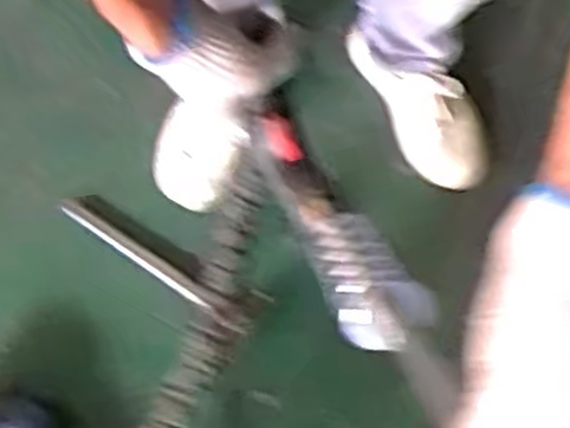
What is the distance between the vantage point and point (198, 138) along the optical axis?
49.59 inches

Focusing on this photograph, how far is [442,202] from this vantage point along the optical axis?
1256 mm

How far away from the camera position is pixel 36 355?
1.314m

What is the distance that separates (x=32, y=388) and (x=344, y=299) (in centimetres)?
80.6

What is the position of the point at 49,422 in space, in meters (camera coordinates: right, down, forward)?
(-0.305, 0.269, 1.212)

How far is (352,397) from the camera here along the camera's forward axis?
4.285ft

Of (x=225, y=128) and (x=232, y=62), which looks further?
(x=225, y=128)

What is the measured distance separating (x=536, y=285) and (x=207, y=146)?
93.6cm

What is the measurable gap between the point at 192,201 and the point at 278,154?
0.542 metres

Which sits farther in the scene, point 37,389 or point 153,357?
point 153,357

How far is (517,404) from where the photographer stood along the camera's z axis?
1.139 feet

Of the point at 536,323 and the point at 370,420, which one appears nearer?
the point at 536,323

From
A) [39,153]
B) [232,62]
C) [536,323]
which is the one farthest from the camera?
[39,153]

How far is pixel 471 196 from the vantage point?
127.4cm

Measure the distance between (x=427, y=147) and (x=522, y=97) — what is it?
167 millimetres

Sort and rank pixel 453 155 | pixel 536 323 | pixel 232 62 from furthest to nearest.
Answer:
pixel 453 155 → pixel 232 62 → pixel 536 323

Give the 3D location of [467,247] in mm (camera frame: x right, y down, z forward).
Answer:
(246, 45, 1235)

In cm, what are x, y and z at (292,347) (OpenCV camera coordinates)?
(1.1, 18.2, 127.4)

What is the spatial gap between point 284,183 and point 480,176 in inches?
23.97

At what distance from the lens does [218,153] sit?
49.71 inches

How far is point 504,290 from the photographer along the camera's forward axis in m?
0.361

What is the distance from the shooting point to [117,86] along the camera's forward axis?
1.350 m

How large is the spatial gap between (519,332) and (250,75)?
347 millimetres
